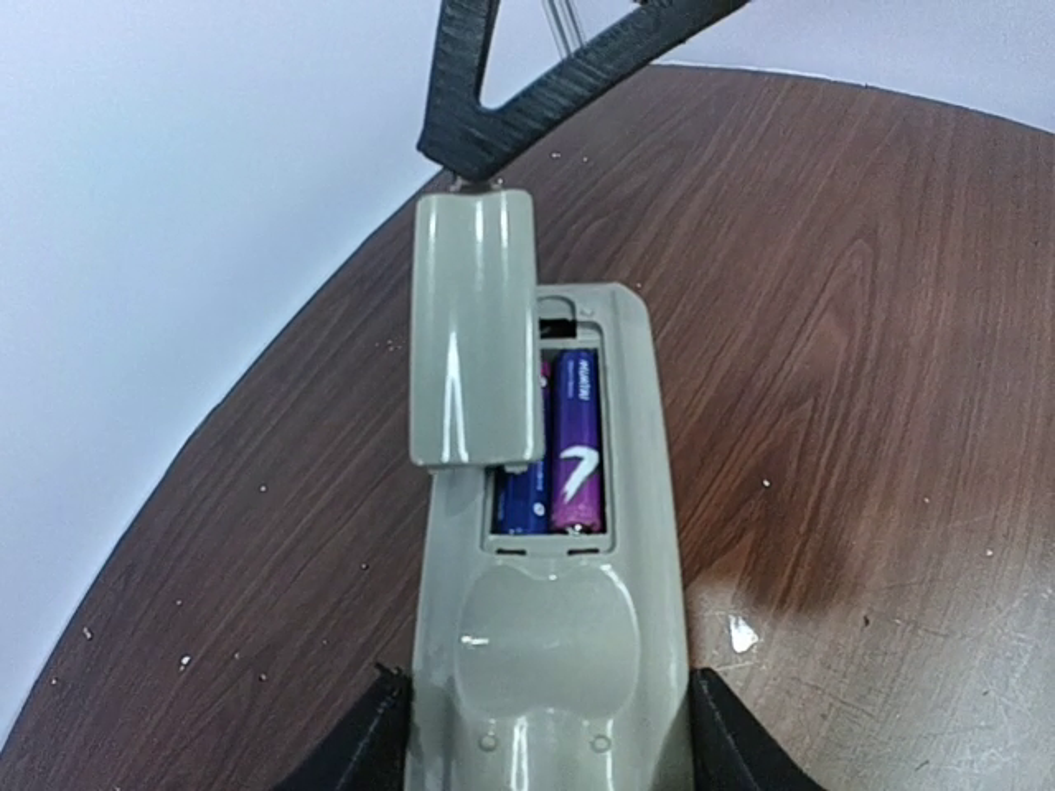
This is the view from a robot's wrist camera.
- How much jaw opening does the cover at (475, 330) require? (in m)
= 0.023
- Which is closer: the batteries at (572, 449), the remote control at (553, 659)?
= remote control
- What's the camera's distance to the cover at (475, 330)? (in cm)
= 9.7
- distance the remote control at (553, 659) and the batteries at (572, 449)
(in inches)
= 1.6
